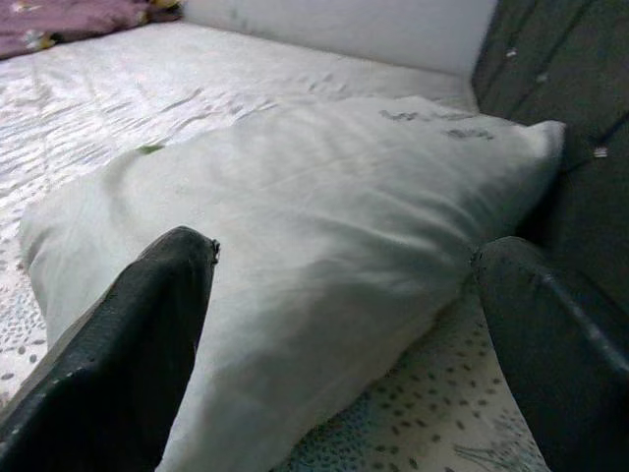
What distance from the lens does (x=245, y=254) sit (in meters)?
0.238

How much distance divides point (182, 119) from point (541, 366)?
80.0 centimetres

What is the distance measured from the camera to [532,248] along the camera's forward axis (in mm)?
87

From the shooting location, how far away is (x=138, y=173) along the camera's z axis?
330mm

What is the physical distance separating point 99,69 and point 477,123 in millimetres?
869

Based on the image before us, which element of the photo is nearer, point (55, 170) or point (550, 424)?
point (550, 424)

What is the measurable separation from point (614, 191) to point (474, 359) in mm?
204

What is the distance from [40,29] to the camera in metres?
1.043

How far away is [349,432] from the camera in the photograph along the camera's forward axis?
0.316 m

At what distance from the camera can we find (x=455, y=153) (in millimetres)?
401

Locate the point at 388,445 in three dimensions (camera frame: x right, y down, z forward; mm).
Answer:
(58, 165, 311)

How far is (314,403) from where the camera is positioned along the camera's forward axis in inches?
8.95

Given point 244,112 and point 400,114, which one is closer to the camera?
point 400,114

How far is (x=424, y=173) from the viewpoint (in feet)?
1.173

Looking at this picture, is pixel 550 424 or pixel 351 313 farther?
pixel 351 313

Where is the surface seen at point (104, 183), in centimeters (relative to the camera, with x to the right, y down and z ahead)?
(-16.9, -4.0, 32.5)

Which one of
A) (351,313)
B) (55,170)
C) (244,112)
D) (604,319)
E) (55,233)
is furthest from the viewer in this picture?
(244,112)

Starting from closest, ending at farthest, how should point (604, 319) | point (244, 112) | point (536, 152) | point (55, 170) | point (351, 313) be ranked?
point (604, 319) < point (351, 313) < point (536, 152) < point (55, 170) < point (244, 112)

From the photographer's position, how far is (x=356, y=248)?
269 mm

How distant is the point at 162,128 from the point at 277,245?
58.3cm

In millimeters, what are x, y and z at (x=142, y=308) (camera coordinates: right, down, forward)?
(-28, 12, 64)

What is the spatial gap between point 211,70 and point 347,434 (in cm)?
97.0
